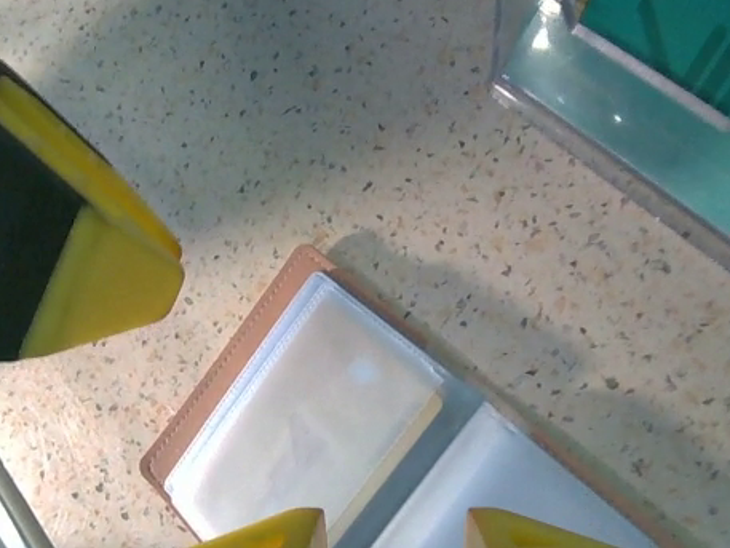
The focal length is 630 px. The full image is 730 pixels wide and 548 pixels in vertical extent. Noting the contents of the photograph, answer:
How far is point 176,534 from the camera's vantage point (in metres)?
0.223

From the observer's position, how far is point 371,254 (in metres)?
0.216

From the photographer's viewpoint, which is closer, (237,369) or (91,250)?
(91,250)

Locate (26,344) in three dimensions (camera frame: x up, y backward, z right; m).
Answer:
(-0.015, -0.130, -0.070)

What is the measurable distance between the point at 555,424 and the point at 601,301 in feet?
0.128

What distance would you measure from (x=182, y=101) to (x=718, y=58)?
7.83 inches

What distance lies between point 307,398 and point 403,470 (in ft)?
0.129

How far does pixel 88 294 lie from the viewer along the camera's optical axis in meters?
0.137

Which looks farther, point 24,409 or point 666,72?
point 24,409

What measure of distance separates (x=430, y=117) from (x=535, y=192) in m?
0.047

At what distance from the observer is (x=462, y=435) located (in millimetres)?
181

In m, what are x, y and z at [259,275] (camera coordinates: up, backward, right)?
(-0.001, -0.232, -0.039)

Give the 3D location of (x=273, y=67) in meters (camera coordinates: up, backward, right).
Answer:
(0.081, -0.251, -0.036)

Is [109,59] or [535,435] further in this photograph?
[109,59]

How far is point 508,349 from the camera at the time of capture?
0.190m

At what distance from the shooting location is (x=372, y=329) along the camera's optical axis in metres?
0.198

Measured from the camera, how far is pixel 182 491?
21.3 centimetres

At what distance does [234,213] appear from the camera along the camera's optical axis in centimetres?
24.3

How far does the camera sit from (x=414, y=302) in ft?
0.676

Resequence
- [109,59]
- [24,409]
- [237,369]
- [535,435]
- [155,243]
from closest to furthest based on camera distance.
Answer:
[155,243]
[535,435]
[237,369]
[24,409]
[109,59]

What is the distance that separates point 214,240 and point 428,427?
11.4 cm

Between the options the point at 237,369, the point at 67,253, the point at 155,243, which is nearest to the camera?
the point at 67,253
